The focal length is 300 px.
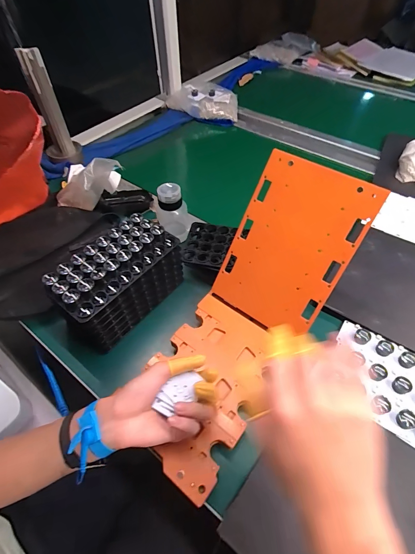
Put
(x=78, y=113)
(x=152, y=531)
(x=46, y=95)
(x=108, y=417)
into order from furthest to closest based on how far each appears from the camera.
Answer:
(x=78, y=113) → (x=46, y=95) → (x=152, y=531) → (x=108, y=417)

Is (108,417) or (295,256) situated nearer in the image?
(108,417)

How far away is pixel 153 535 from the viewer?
1.547 ft

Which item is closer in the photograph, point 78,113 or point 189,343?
point 189,343

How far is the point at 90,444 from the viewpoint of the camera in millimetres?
319

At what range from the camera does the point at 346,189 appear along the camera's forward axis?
0.376 metres

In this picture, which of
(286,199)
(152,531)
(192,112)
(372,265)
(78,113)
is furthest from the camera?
(78,113)

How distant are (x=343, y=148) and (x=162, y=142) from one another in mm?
515

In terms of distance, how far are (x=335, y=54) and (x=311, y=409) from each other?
1.418 m

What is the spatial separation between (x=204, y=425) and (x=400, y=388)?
284mm

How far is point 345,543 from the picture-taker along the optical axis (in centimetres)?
19.3

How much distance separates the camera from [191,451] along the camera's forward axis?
0.365m

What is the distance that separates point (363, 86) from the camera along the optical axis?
3.703 feet

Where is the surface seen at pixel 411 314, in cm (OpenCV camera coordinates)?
(35.1, 6.4, 51.4)

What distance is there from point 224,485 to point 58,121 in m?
0.819

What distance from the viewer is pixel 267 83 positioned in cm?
116.0

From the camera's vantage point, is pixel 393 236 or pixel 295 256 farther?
pixel 393 236

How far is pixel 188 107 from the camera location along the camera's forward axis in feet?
3.108

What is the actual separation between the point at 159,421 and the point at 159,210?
1.348 feet

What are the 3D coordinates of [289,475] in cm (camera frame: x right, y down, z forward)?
(5.8, 14.0, 21.0)

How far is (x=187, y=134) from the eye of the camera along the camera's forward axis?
0.941 m

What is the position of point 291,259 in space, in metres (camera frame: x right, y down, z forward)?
(0.119, -0.024, 0.425)

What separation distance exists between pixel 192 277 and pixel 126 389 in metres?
0.284
